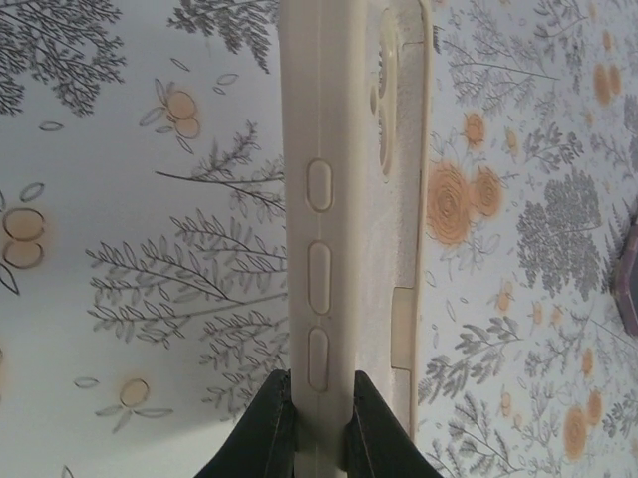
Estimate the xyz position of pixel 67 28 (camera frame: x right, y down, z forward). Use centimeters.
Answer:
(-7.4, -6.2, 12.4)

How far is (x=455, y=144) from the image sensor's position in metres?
0.245

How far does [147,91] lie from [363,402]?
0.386 feet

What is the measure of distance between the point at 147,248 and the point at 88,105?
46 millimetres

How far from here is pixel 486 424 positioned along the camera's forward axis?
25.0 cm

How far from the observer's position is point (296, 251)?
2.56 inches

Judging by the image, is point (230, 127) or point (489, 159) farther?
point (489, 159)

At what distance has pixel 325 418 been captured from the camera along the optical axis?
73mm

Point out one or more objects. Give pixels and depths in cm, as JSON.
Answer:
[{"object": "cream phone case", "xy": [340, 199], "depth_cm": 6.2}]

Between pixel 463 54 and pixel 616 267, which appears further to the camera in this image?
pixel 616 267

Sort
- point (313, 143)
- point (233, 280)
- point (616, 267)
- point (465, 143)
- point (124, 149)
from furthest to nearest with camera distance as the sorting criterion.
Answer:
point (616, 267)
point (465, 143)
point (233, 280)
point (124, 149)
point (313, 143)

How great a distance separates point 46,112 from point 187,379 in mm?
92

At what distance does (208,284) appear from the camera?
0.148 m

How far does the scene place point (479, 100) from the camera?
0.871ft

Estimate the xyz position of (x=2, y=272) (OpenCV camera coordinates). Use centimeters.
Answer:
(-8.4, 0.9, 11.1)

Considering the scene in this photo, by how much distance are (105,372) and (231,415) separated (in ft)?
0.153

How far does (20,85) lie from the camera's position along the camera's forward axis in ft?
0.381

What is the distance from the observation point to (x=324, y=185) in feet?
0.204
